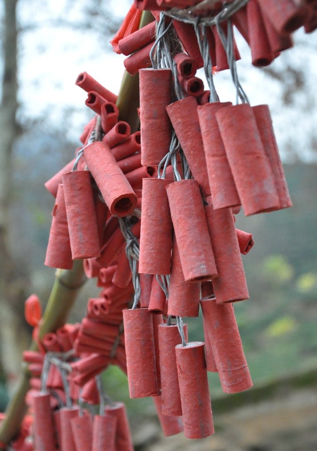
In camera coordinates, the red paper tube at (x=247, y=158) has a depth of 28.3 cm.
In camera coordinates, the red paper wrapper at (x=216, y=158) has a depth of 29.3 cm.
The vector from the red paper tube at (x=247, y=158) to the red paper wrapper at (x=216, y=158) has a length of 1.5 cm.
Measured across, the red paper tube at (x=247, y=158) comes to 1.4 cm.
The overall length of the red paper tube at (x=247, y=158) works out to 4.1 cm.
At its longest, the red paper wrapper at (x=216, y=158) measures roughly 4.0 cm.
